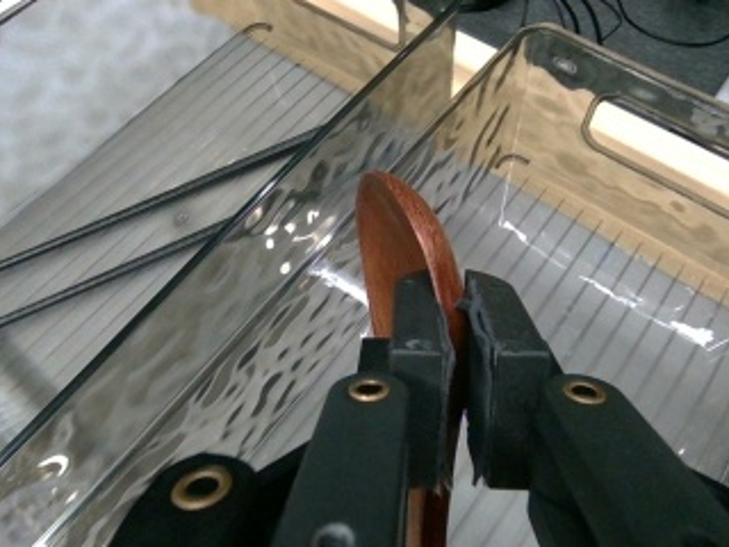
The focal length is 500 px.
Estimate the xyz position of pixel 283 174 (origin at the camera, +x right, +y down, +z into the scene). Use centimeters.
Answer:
(-2.6, -3.2, 16.4)

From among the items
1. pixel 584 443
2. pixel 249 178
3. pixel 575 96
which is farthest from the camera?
pixel 249 178

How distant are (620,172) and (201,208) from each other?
19.8 centimetres

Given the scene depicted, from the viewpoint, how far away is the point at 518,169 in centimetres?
24.3

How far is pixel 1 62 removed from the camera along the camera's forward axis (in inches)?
8.90

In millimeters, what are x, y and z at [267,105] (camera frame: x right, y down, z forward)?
(-53, -93, 279)

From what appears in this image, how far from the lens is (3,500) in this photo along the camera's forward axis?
0.138m

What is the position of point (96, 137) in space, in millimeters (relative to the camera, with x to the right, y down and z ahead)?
(-144, -74, 278)

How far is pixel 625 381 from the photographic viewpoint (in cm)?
19.4

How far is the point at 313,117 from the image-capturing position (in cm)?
27.1

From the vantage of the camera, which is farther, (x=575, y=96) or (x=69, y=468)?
(x=575, y=96)

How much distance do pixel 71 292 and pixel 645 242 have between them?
266 mm

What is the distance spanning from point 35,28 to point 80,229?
0.297 feet

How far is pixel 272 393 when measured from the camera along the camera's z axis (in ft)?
0.690

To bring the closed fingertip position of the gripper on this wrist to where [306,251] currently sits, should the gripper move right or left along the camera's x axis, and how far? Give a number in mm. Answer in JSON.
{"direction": "left", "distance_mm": 39}

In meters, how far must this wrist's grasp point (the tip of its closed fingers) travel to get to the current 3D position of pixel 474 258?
0.120

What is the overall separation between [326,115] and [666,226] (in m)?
0.177

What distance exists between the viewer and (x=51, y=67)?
9.53 inches

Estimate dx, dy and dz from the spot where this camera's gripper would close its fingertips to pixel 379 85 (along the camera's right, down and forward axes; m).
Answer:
(-0.011, -0.074, 0.065)

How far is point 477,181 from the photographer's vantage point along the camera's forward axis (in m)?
0.243

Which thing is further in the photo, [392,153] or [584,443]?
[392,153]

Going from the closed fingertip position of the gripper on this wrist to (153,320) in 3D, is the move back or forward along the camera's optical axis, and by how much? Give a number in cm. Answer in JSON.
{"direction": "forward", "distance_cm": 3.9}

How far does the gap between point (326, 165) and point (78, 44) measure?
15.9cm

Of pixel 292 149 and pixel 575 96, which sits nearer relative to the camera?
pixel 575 96

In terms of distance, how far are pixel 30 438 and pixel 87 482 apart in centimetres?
3.3

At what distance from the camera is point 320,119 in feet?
0.885

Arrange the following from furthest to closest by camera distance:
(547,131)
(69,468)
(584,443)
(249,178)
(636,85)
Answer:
(249,178)
(547,131)
(636,85)
(69,468)
(584,443)
